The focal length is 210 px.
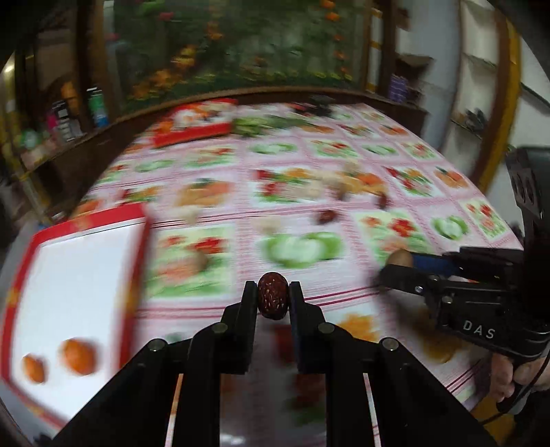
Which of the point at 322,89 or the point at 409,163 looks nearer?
the point at 409,163

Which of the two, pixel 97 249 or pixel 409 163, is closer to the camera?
pixel 97 249

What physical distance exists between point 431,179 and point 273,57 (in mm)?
1272

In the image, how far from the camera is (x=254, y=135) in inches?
17.02

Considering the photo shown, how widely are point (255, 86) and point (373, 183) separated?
121.3 cm

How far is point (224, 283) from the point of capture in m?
0.186

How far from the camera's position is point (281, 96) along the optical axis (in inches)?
44.29

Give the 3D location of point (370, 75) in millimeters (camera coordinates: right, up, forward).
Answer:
(740, 1194, 1151)

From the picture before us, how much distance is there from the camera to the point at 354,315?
16.1 cm

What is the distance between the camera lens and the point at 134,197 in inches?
11.39

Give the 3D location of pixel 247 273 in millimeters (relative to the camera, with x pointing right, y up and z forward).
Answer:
(-23, -38, 195)

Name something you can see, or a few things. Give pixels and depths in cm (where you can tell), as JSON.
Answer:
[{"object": "red-rimmed white tray", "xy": [74, 275]}, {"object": "dark red date", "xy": [272, 295], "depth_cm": 11.1}]

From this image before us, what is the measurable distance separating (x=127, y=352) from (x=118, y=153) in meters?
1.514

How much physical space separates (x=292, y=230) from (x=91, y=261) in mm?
248

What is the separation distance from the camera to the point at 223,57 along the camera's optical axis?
94.9cm

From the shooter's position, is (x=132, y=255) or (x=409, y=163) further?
(x=409, y=163)

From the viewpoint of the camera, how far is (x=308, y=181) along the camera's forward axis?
11.84 inches

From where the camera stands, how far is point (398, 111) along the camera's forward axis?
113.9cm
